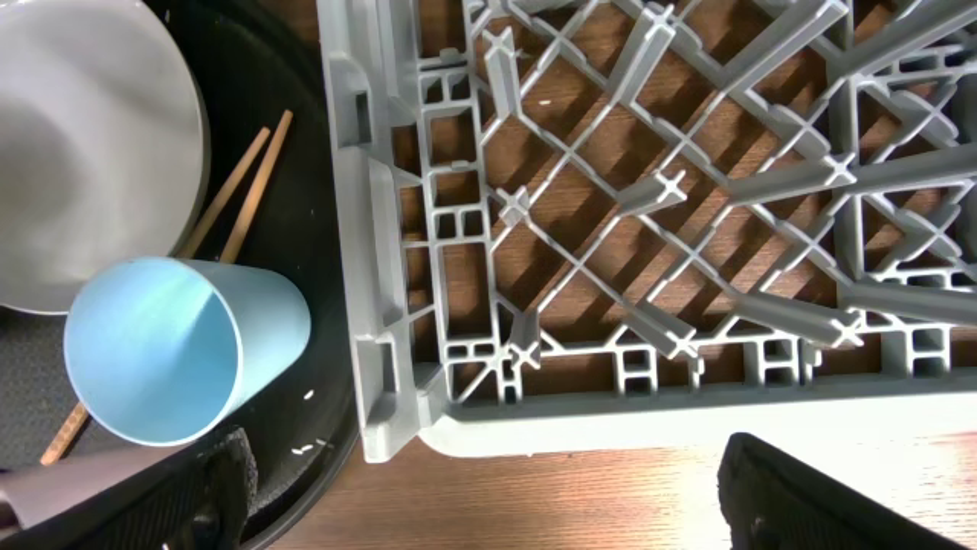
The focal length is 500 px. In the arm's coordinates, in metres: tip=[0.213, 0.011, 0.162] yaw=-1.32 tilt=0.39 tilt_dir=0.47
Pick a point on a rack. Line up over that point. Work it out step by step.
Rack: at (612, 229)
Spot straight below the gripper: (506, 360)
Gap right in the picture ≈ 0.050 m
Gap up in the picture ≈ 0.050 m
Picture right, in the arm's axes = (cos(yaw), sin(yaw)) = (cos(-1.32), sin(-1.32)) = (0.248, -0.969)
Picture up, in the arm's axes = (-sin(yaw), cos(yaw)) = (0.969, 0.248)
Move = gap right × picture right + gap up × picture up = 0.050 × (0.248, -0.969) + 0.050 × (0.969, 0.248) = (0.061, -0.036) m
Target = tip + move = (0.213, 0.011) + (0.061, -0.036) = (0.274, -0.025) m
Length of the move = √(0.061² + (-0.036)²) = 0.071 m
Already lined up (within 0.02 m)? 0.071 ≥ 0.02, so no
